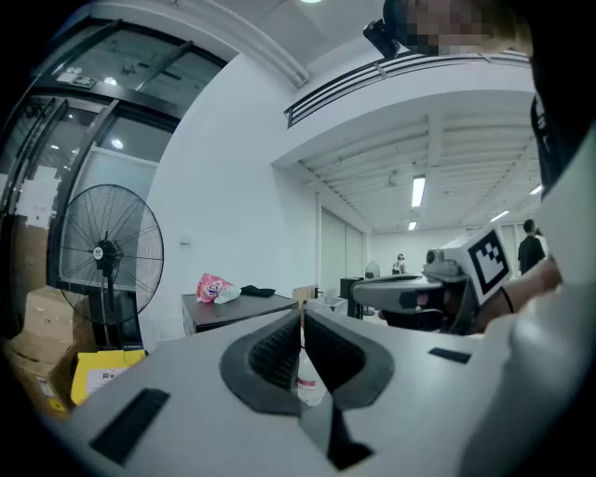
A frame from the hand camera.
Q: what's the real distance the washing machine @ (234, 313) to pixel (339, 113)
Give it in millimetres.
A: About 1944 mm
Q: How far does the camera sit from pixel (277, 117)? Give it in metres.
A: About 2.005 m
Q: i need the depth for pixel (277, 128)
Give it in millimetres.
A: About 1983 mm
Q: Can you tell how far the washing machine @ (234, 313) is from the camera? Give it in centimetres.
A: About 57.1 cm
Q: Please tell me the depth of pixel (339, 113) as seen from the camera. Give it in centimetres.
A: About 117.7 cm
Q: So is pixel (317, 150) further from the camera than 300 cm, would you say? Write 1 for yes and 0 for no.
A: 0
